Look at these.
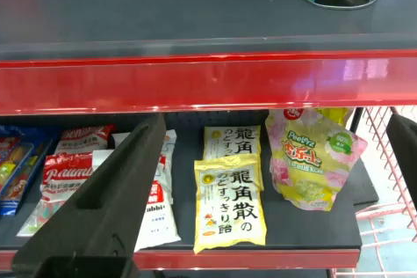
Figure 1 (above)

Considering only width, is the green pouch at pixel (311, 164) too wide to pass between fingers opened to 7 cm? Yes
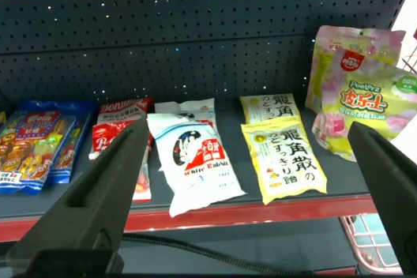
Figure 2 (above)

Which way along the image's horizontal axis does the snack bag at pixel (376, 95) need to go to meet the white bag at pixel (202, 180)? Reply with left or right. left
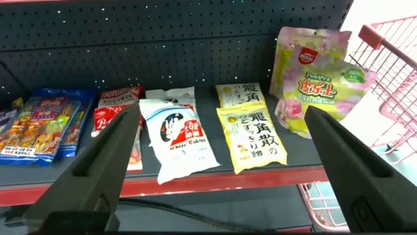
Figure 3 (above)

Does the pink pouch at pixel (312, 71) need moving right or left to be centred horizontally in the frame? left
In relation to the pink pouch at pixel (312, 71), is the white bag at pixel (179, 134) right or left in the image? left
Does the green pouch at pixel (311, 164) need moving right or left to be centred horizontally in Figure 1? left
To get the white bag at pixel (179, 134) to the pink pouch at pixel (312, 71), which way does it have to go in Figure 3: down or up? up
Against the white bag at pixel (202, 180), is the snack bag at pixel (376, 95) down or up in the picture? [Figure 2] up
